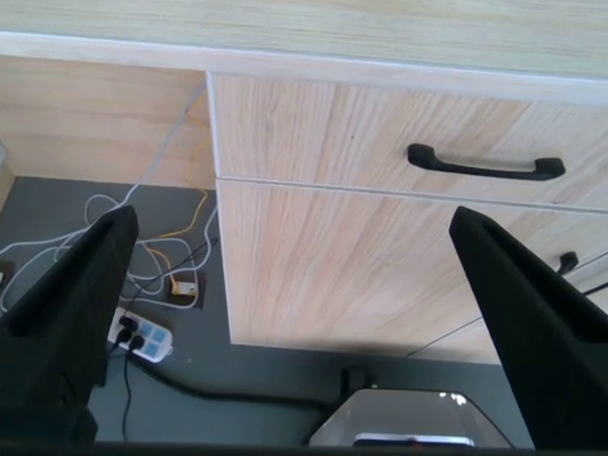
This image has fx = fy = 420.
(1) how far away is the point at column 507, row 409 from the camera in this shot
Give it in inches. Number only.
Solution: 41.3
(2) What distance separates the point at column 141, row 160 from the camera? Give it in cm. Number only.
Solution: 104.7
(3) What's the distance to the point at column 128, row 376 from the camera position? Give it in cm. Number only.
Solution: 94.6
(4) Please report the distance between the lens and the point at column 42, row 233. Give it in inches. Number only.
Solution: 41.0
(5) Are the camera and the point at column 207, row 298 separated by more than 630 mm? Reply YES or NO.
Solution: YES.
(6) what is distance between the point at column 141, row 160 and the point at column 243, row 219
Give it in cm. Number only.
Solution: 71.3
